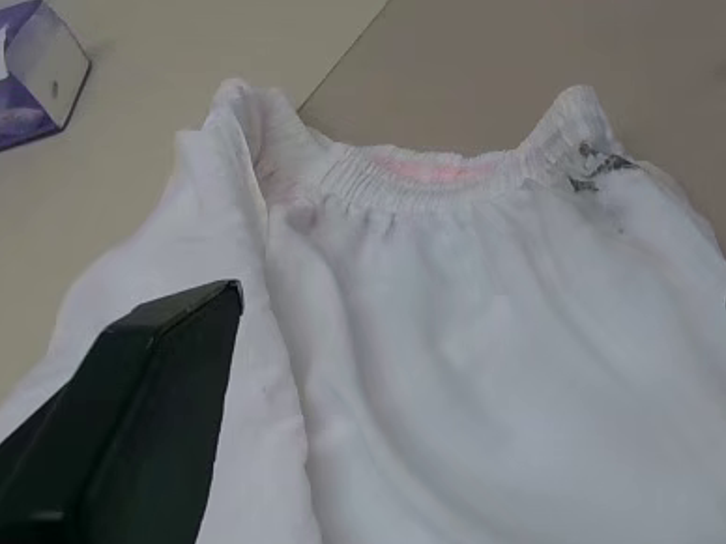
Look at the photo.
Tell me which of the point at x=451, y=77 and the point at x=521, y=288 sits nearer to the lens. The point at x=521, y=288
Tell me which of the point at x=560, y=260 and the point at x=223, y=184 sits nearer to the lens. The point at x=560, y=260
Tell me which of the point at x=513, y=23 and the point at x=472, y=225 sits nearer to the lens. The point at x=472, y=225
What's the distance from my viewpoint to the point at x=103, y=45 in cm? 58.1 cm
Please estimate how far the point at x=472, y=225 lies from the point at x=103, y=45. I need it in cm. 40.8 cm
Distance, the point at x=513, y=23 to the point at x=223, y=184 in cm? 19.4 cm
